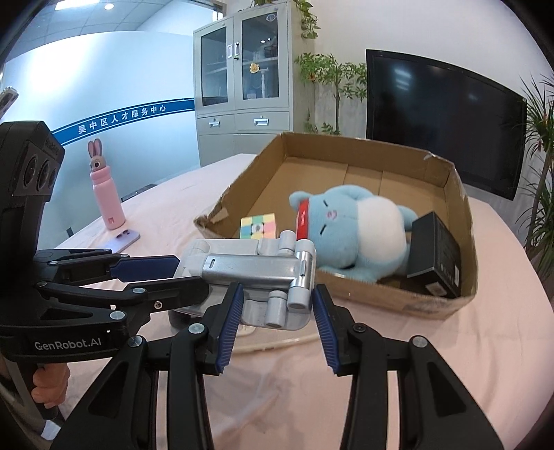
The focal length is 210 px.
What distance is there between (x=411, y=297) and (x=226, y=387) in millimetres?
230

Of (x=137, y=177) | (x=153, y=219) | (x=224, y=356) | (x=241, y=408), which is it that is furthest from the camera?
(x=137, y=177)

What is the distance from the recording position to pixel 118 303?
0.075 metres

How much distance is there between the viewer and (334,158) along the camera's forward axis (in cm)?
50.0

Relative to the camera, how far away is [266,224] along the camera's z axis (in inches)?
12.87

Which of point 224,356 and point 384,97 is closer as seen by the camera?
point 224,356

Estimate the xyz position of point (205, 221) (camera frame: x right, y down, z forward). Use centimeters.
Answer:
(-11.1, -1.2, 33.1)

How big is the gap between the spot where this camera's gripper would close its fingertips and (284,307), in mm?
19

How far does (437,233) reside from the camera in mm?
222

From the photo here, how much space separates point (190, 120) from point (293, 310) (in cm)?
175.6

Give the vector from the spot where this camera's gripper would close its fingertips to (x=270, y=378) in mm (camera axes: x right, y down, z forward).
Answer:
(-6, 127, 62)

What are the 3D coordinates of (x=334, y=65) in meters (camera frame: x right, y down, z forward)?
(0.371, -1.016, 0.999)

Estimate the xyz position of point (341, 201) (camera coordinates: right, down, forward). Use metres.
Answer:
(0.092, -0.038, 0.286)

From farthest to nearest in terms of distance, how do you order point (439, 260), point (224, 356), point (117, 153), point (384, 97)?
point (117, 153)
point (384, 97)
point (439, 260)
point (224, 356)

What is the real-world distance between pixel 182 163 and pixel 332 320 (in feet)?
5.742

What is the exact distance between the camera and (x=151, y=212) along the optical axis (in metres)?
0.547

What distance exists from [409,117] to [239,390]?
1310 millimetres

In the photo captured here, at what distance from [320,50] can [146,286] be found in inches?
63.55

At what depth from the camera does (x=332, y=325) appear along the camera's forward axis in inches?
3.10

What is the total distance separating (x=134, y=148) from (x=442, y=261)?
1610 mm

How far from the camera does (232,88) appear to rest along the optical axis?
118.1cm

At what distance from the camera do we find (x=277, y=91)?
1.088 metres

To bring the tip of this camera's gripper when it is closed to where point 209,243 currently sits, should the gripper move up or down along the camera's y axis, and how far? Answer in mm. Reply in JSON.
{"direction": "up", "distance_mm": 25}

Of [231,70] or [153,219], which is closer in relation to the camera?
[153,219]

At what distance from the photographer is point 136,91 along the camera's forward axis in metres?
0.964

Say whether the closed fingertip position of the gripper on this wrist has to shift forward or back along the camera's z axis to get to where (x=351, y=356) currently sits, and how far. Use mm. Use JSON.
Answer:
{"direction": "back", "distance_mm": 65}

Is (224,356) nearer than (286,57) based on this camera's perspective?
Yes
